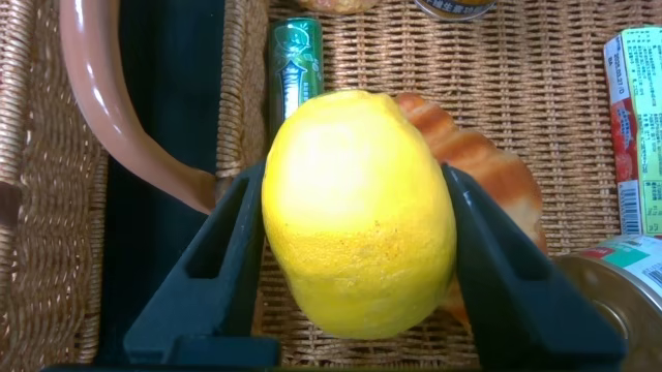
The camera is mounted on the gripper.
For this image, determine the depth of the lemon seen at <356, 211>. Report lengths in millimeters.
It's about 95 millimeters away.

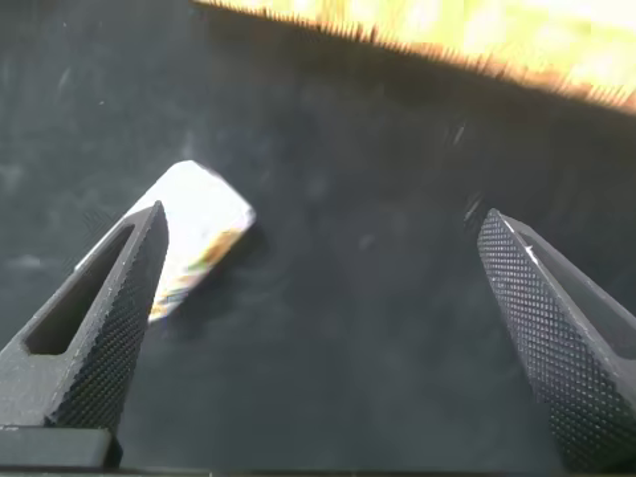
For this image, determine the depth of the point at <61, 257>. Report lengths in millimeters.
It's about 258 millimeters away.

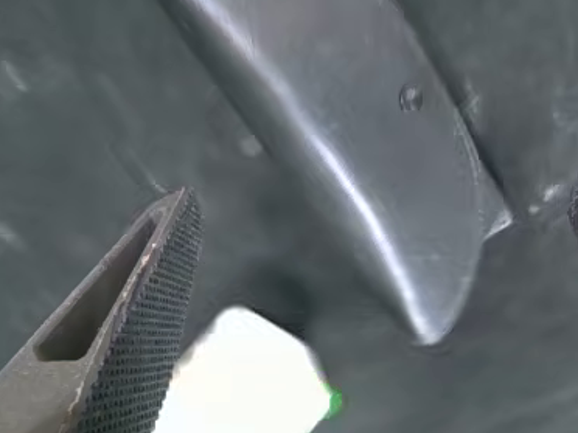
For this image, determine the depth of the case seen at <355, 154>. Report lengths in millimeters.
It's about 151 millimeters away.

